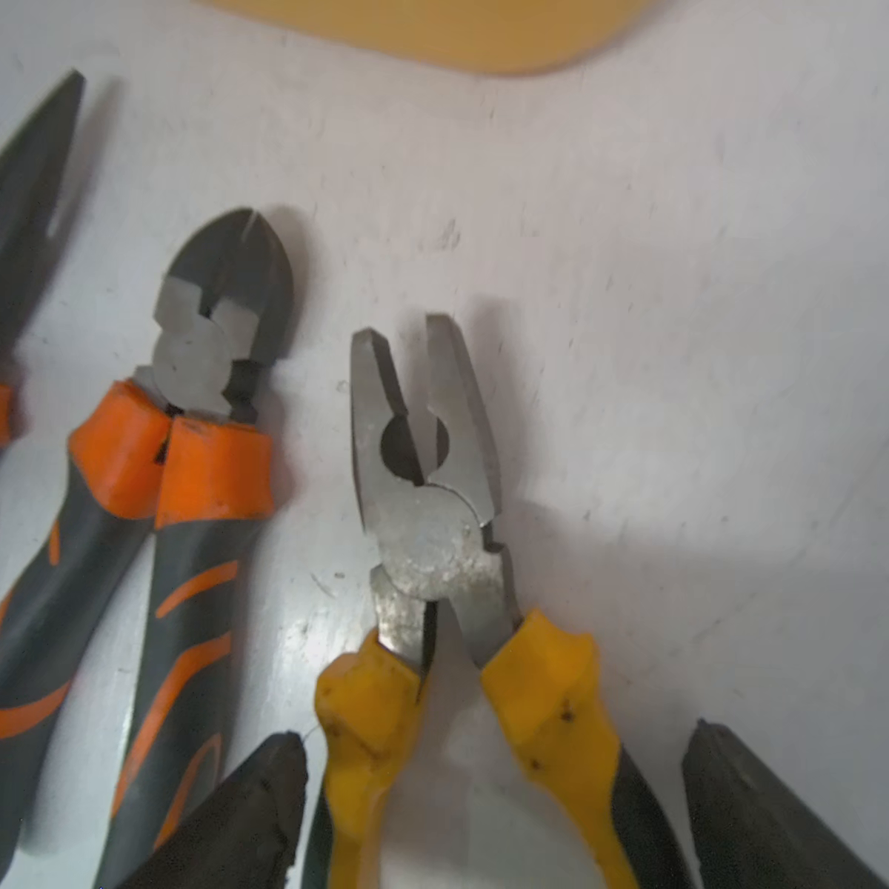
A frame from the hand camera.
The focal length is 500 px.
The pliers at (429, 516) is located 4.1 cm from the end effector's fingertips.
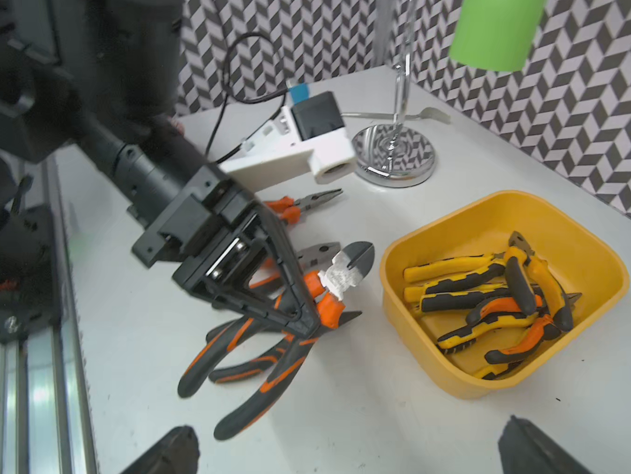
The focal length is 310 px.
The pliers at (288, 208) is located 35.0 cm from the end effector's fingertips.
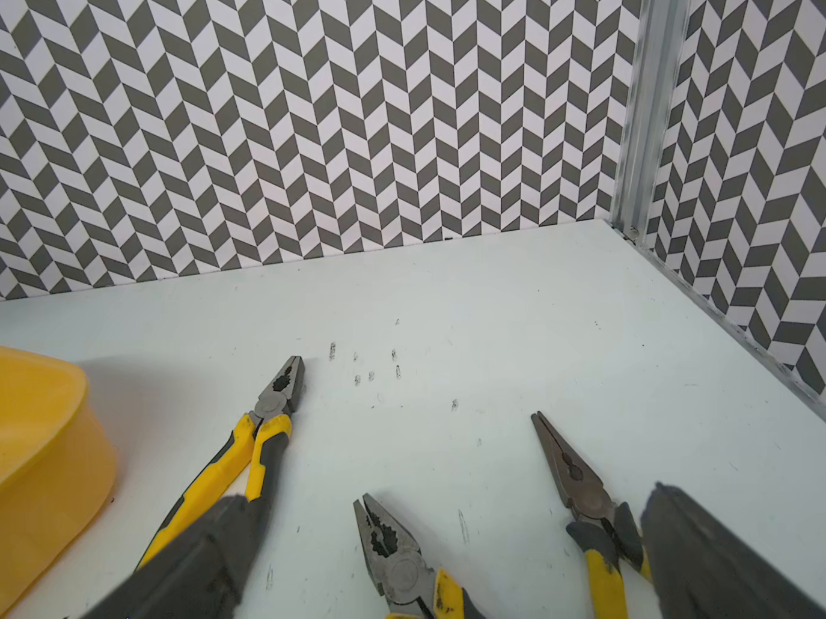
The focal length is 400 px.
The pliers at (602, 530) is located 14.9 cm from the end effector's fingertips.
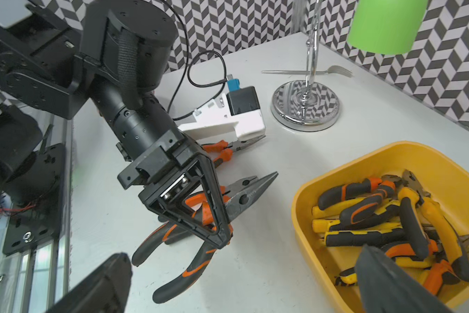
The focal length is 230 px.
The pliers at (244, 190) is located 13.5 cm from the end effector's fingertips.
